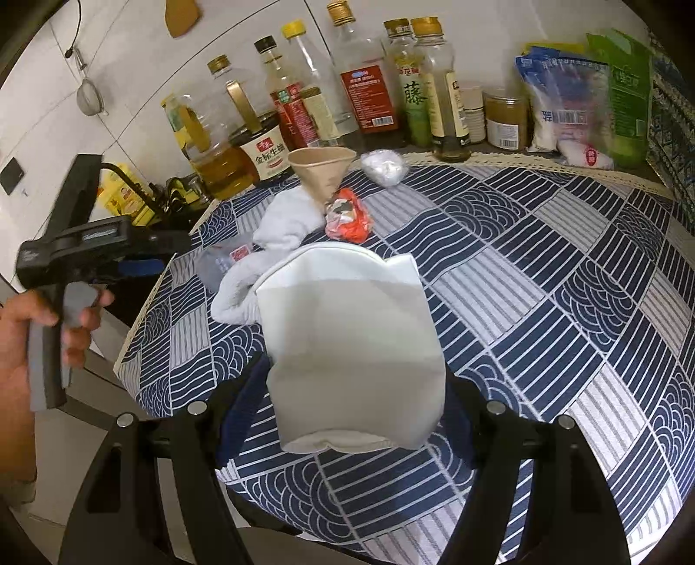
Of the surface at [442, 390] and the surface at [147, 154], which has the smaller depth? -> The surface at [442, 390].
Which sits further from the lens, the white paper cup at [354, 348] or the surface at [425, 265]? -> The surface at [425, 265].
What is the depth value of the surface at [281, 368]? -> 9.9 centimetres.
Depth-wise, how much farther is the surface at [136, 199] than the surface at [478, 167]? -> 34.3 centimetres.
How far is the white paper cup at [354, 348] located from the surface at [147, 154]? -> 90.7 centimetres.
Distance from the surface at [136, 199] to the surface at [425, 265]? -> 88.0 centimetres.
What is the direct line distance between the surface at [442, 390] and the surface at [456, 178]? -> 28.5 centimetres.
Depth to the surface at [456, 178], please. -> 28.9 centimetres.
